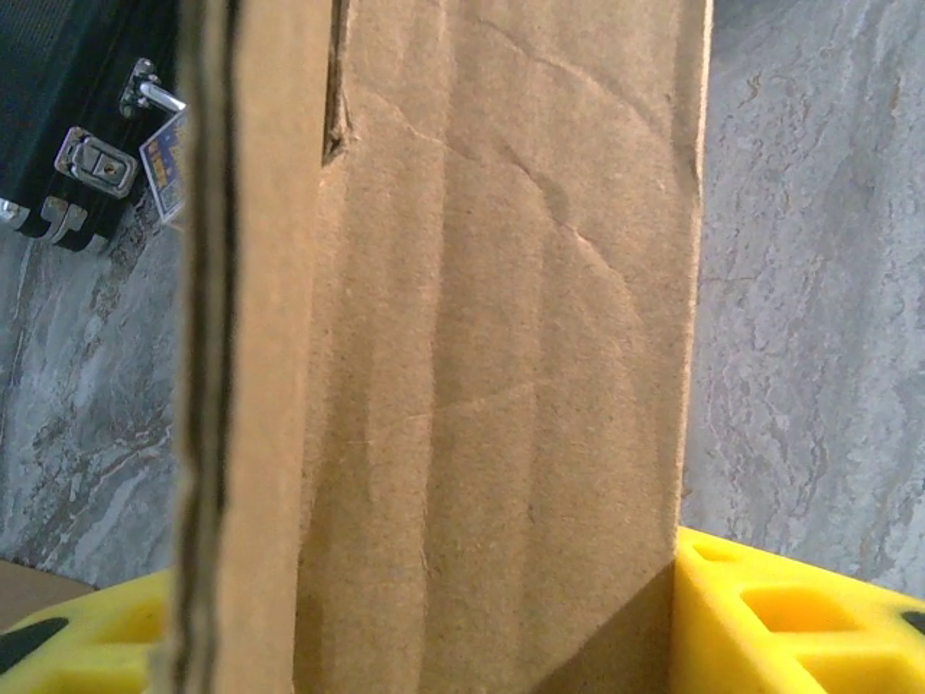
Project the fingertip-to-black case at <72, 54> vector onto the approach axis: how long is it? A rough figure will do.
27 cm
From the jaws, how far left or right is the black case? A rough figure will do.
22 cm to the left
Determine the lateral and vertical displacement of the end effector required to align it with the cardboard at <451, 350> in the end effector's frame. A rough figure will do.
0 cm to the left, then 4 cm up
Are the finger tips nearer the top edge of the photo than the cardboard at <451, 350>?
no
